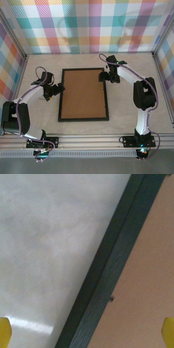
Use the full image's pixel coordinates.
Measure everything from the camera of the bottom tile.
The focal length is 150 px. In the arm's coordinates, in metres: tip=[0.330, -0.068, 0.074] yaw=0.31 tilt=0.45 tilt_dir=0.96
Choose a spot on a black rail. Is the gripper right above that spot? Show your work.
Black rail: pixel (107, 279)
Where the gripper would land: (64, 294)
Gap right in the image ≈ 0.033 m
Gap up in the image ≈ 0.018 m
Image right, in the arm's axes = (cos(yaw), sin(yaw)) = (cos(0.31), sin(0.31)) = (0.952, 0.305)
Image up, in the arm's axes = (-sin(yaw), cos(yaw)) = (-0.305, 0.952)
Move = gap right × image right + gap up × image up = 0.033 × (0.952, 0.305) + 0.018 × (-0.305, 0.952) = (0.026, 0.027) m
Target = tip + move = (0.330, -0.068) + (0.026, 0.027) = (0.356, -0.041) m
Distance to move = √(0.026² + 0.027²) = 0.037 m
Lined up (within 0.02 m)? 0.037 ≥ 0.02, so no
